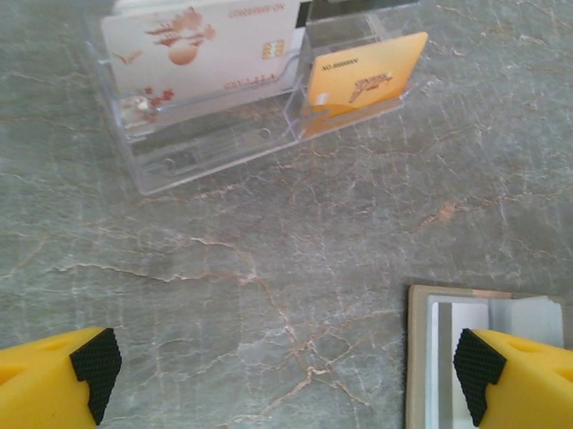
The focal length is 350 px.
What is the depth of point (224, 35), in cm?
15.1
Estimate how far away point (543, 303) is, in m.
0.275
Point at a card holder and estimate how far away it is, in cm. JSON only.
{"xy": [174, 143], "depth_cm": 19.7}
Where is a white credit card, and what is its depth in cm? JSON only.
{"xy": [195, 49], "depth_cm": 14.9}
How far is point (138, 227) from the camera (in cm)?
18.4
